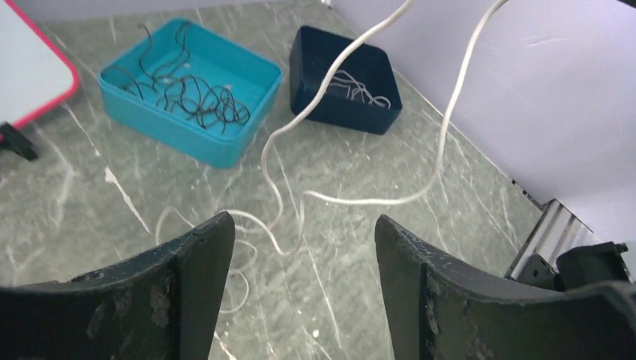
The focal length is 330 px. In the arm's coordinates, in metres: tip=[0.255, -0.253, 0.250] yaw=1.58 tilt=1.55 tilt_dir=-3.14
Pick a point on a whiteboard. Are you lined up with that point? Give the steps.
Whiteboard: pixel (38, 74)
Spot straight below the gripper: (232, 334)
Gap right in the image ~ -0.257 m
Gap up in the image ~ 0.222 m
Image right, in the arm's axes = (cos(yaw), sin(yaw)) = (cos(1.58), sin(1.58)) = (-0.009, 1.000)
Image up, in the arm's axes = (-sin(yaw), cos(yaw)) = (-1.000, -0.009)
Move = gap right * image right + gap up * image up = -0.257 * (-0.009, 1.000) + 0.222 * (-1.000, -0.009) = (-0.220, -0.259) m
Goal = tip + move = (0.255, -0.253) + (-0.220, -0.259) = (0.035, -0.512) m
Distance to move = sqrt((-0.220)**2 + (-0.259)**2) = 0.340 m
Lined up (within 0.02 m)? 0.340 >= 0.02, so no
